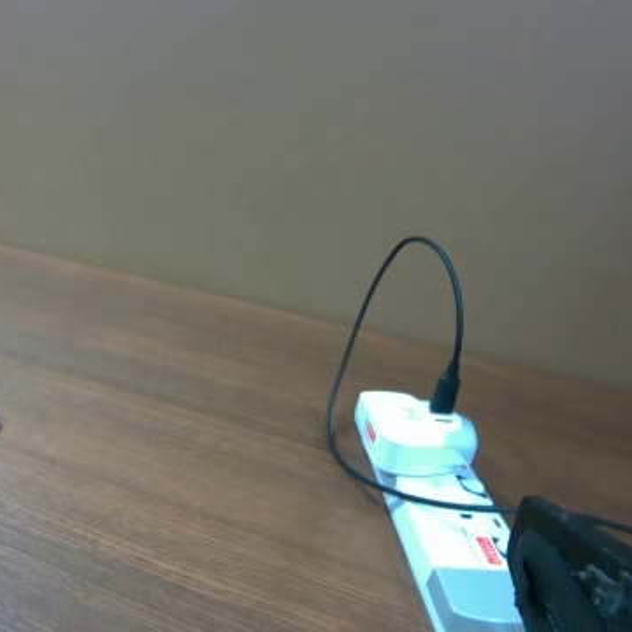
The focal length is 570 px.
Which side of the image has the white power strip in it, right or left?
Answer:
right
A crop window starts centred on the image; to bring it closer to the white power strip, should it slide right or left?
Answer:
right
